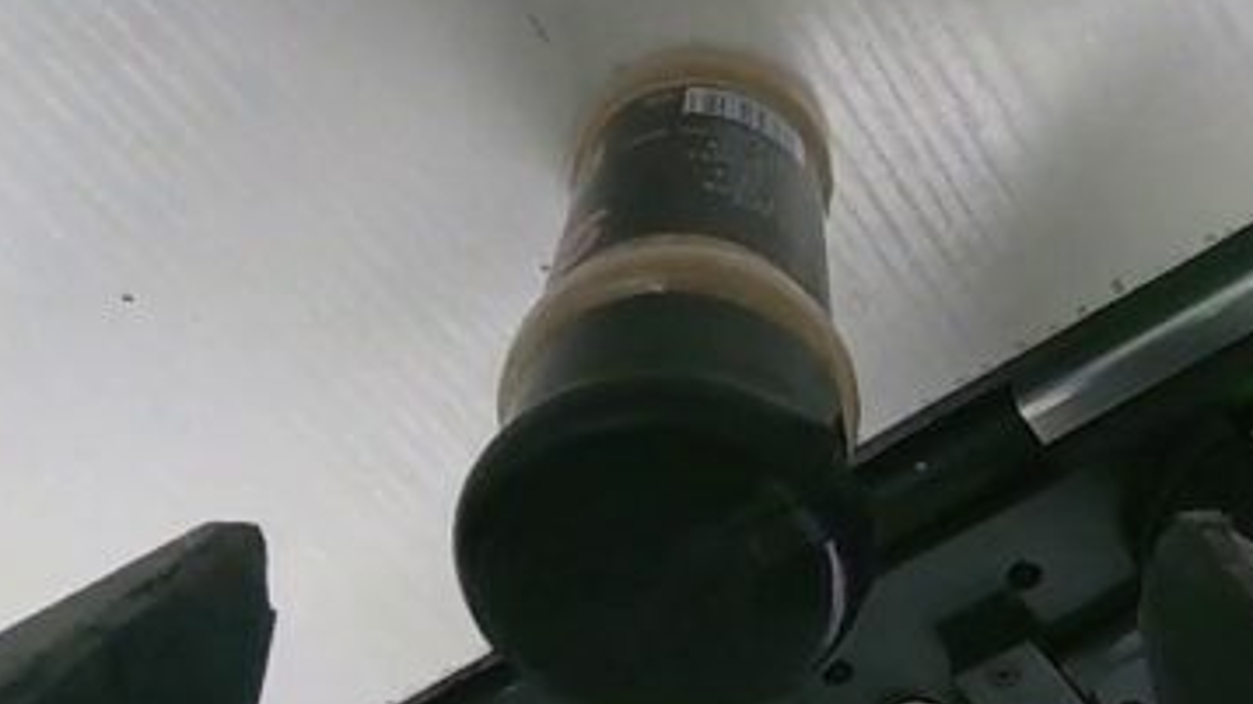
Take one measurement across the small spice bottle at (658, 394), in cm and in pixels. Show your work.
Real span ≈ 3.6 cm
Edges: (498, 394), (855, 394)
Apparent span = 855 - 498 = 357 px
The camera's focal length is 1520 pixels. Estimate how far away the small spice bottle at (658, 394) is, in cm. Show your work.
Distance from the camera = focal length * real span / apparent span = 1520 * 3.6 / 357 = 15.3 cm
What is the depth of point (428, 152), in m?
0.237
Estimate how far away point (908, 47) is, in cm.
22.6
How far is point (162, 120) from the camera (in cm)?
23.6
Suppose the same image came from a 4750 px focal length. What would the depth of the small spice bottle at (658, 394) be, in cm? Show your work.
Distance from the camera = focal length * real span / apparent span = 4750 * 3.6 / 357 = 47.9 cm
